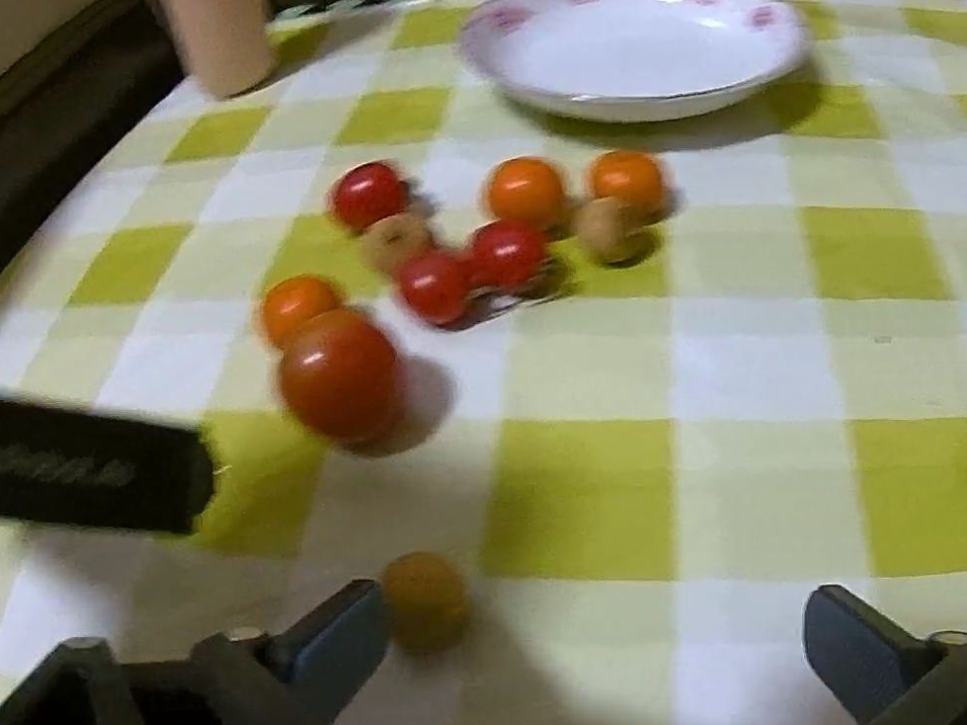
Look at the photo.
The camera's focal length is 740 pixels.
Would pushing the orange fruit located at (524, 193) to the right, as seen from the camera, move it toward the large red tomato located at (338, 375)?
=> no
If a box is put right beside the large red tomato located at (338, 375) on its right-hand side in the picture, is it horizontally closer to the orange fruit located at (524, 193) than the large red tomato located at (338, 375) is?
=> yes
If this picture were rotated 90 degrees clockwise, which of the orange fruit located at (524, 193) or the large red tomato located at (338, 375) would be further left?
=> the large red tomato
